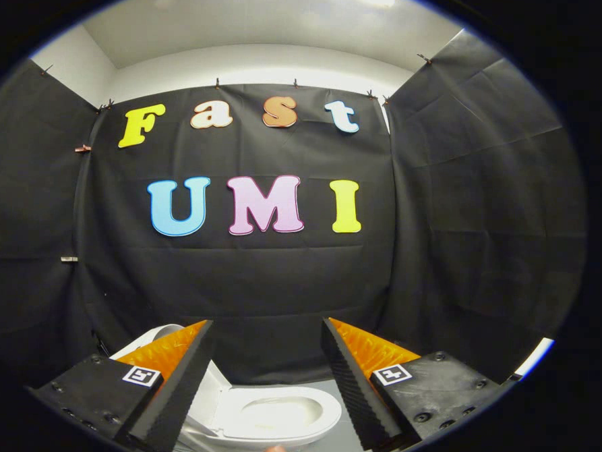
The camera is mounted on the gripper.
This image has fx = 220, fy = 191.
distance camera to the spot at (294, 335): 97.5 cm
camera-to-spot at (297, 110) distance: 109.7 cm
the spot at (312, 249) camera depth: 103.3 cm
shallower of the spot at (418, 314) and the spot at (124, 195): the spot at (124, 195)
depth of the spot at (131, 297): 79.8 cm
